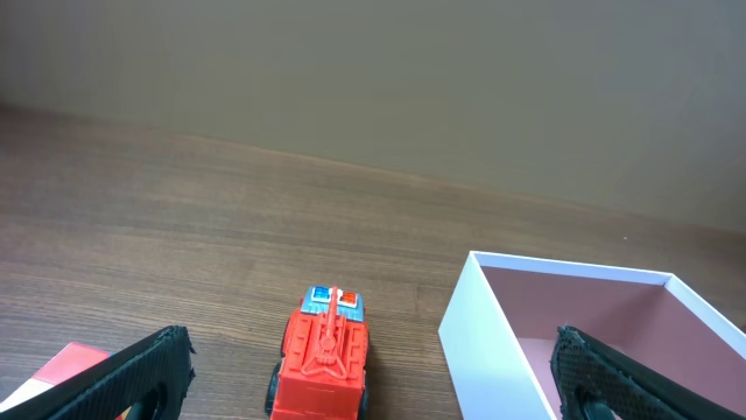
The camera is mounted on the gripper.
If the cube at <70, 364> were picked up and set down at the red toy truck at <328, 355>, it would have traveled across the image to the right.
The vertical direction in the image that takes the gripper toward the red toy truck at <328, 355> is down.
